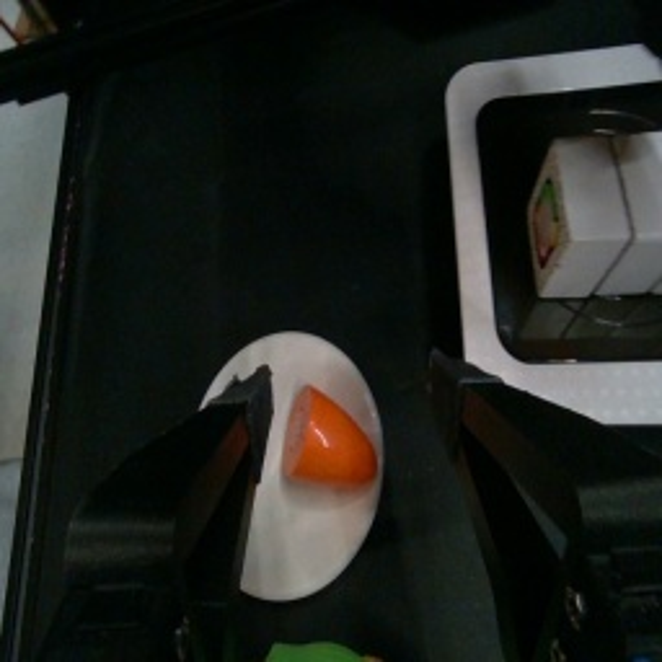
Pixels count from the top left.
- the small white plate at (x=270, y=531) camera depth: 19.5 centimetres
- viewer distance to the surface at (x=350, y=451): 18.7 centimetres
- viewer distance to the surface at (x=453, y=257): 22.8 centimetres
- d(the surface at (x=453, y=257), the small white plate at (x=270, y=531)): 14.6 centimetres
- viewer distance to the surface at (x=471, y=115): 21.4 centimetres
